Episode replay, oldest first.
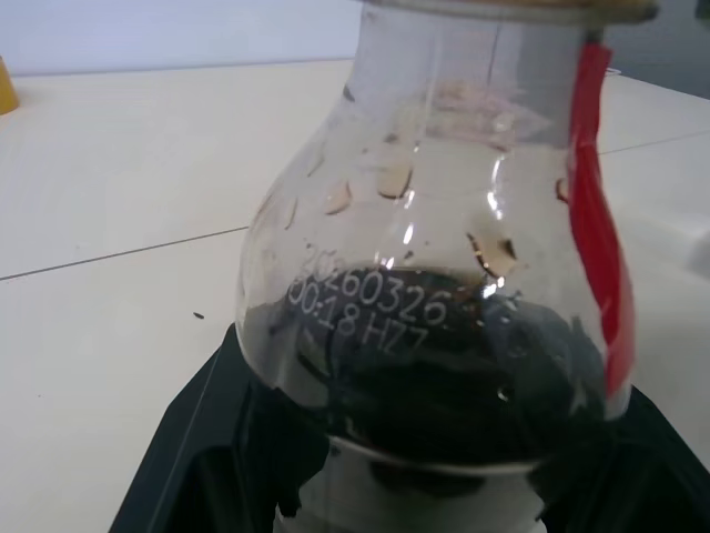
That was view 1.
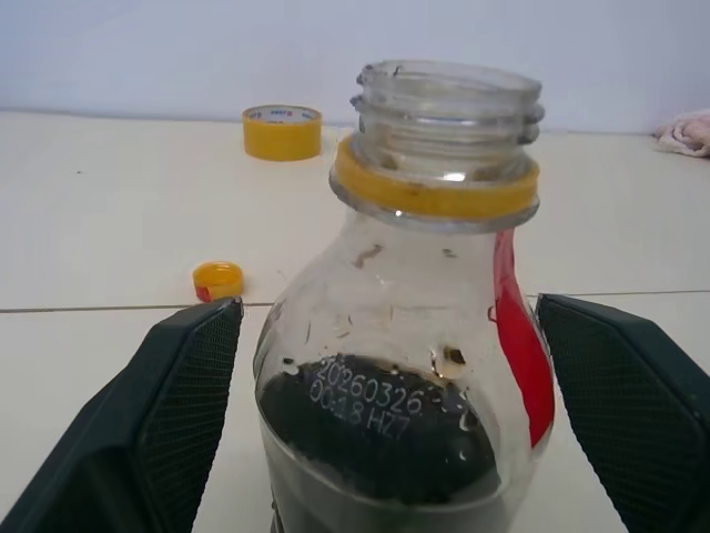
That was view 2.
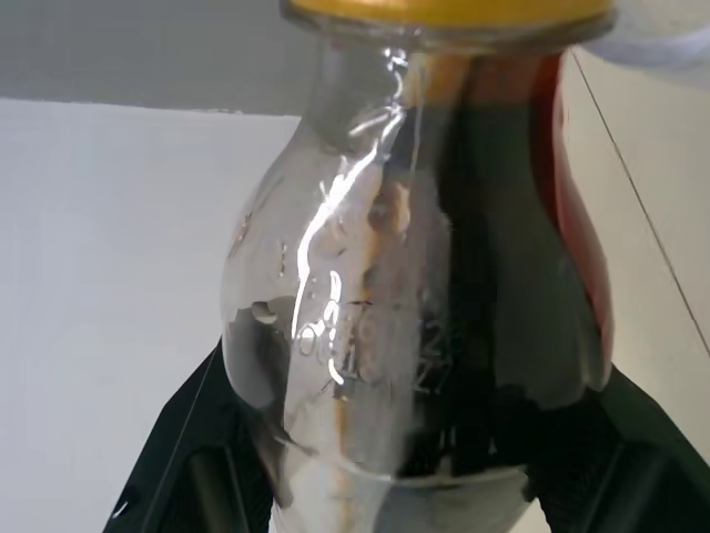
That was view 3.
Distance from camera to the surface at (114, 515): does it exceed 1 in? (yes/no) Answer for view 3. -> Yes.
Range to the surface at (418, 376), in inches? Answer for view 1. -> The camera is 2.9 in from the surface at (418, 376).
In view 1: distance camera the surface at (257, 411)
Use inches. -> The depth is 2.6 in.
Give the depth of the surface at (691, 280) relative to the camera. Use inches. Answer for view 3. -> Around 9.3 in.
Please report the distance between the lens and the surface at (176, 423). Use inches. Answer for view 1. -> The depth is 2.5 in.
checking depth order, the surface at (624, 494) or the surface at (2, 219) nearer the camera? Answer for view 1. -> The surface at (624, 494) sits closer.
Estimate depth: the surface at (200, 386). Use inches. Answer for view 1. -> It's about 2.7 in away.
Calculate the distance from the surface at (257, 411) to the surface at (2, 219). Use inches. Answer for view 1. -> 10.6 in or so.
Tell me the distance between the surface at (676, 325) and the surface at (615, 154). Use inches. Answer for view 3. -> Straight line: 4.5 in.
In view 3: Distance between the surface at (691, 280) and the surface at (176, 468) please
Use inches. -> Straight line: 10.6 in.
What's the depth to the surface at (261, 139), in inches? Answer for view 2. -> Depth: 18.1 in.
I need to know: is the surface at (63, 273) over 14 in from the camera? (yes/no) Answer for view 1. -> No.
